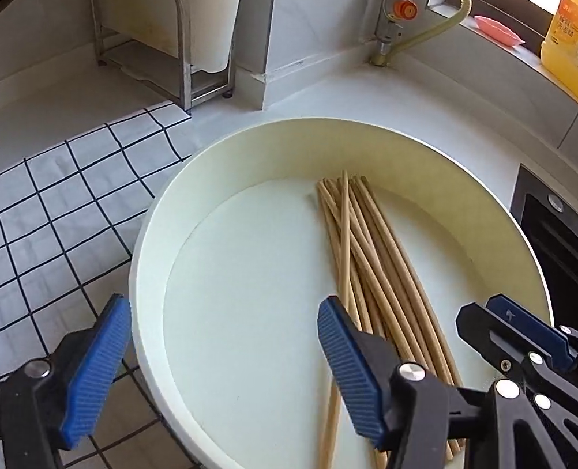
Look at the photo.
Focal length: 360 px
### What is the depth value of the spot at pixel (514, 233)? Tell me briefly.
Looks like 24.8 cm.

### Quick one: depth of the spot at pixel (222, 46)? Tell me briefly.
Around 30.4 cm.

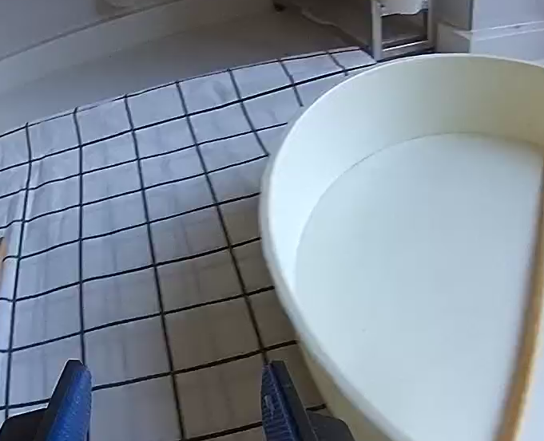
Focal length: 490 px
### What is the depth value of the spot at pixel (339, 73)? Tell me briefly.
Looks like 40.6 cm.

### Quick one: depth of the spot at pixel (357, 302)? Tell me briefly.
Around 23.3 cm.

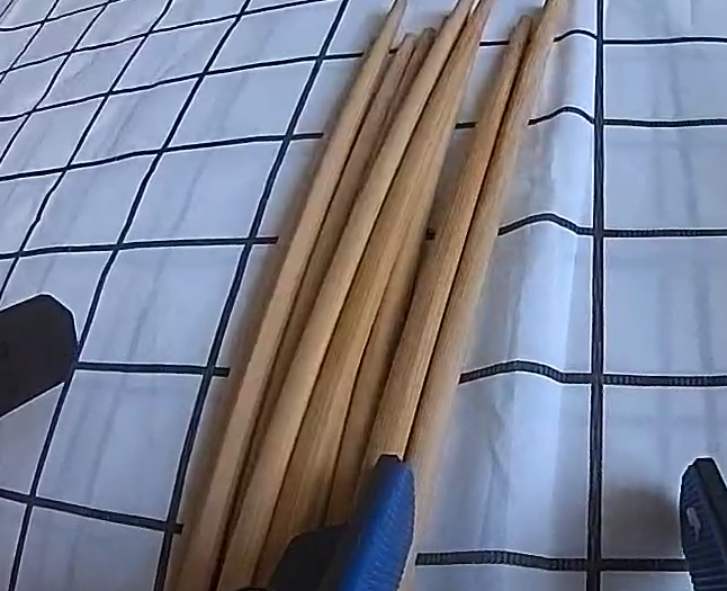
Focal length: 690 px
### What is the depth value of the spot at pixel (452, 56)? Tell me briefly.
Looks like 19.4 cm.

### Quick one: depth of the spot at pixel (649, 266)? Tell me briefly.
Around 14.5 cm.

